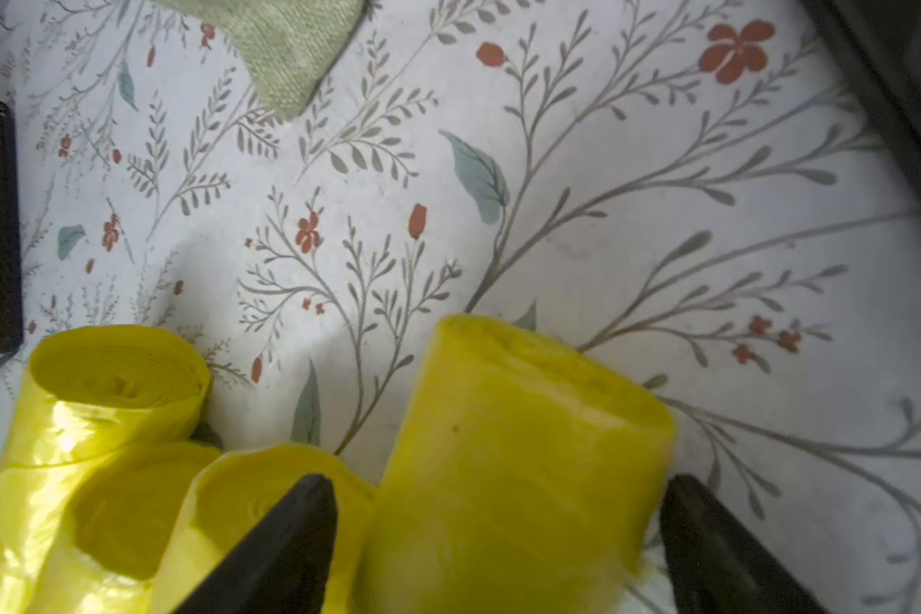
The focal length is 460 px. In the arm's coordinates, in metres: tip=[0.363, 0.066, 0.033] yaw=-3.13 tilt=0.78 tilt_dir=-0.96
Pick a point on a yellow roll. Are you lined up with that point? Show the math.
Yellow roll: pixel (506, 465)
Going straight down, the gripper lands at: (499, 504)
Offset right in the picture ≈ 0.011 m
Offset up in the picture ≈ 0.014 m
Picture right, in the arm's axes = (cos(yaw), sin(yaw)) = (cos(-3.13), sin(-3.13)) = (-1.000, -0.012)
Picture up, in the arm's axes = (-sin(yaw), cos(yaw)) = (0.012, -1.000)
Move = offset right * picture right + offset up * picture up = 0.011 * (-1.000, -0.012) + 0.014 * (0.012, -1.000) = (-0.011, -0.014) m
New position = tip + move = (0.363, 0.066) + (-0.011, -0.014) = (0.352, 0.052) m
Length of the move = sqrt((-0.011)^2 + (-0.014)^2) = 0.018 m
Lined up (within 0.02 m)? 0.018 < 0.02, so yes
